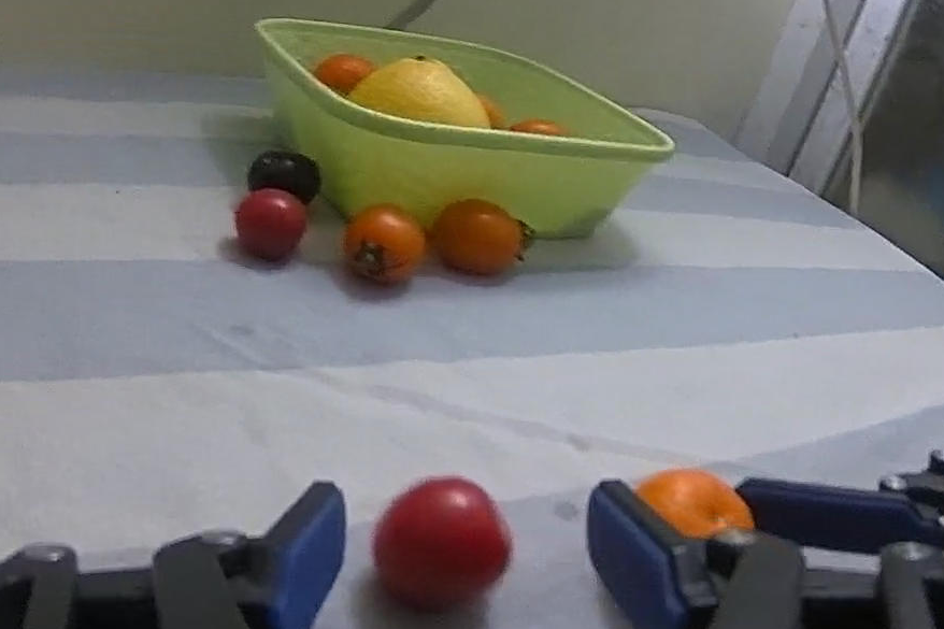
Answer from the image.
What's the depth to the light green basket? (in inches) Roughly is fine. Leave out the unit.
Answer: 14
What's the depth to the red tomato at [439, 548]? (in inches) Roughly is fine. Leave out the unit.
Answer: 6
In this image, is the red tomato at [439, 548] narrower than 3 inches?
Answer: Yes
